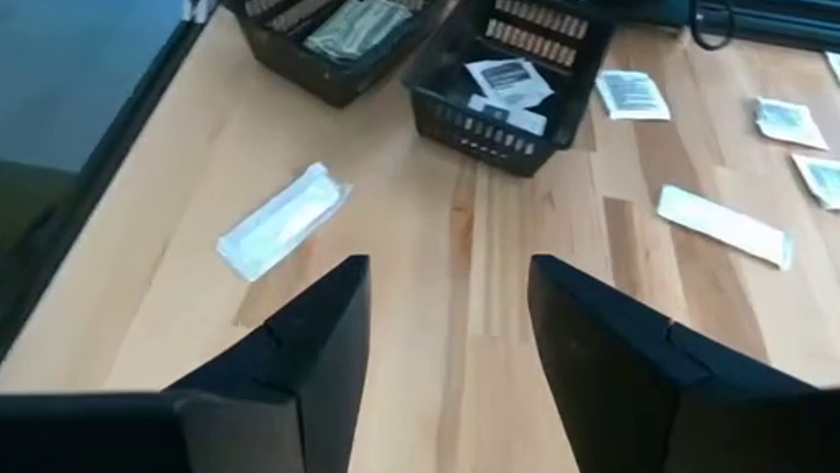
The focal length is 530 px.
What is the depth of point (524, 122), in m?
0.399
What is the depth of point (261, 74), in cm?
40.7
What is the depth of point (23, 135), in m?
1.368
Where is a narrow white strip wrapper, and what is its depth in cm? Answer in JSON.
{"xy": [684, 208], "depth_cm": 36.6}
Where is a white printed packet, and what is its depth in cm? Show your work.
Location: (270, 233)
Endpoints: (230, 265), (335, 182)
Size in the image = sqrt((335 - 230)**2 + (265 - 182)**2) = 134 px
Actual size ~ 8.3 cm
Depth = focal length * actual size / size in the image = 530 * 8.3 / 134 = 32.8 cm
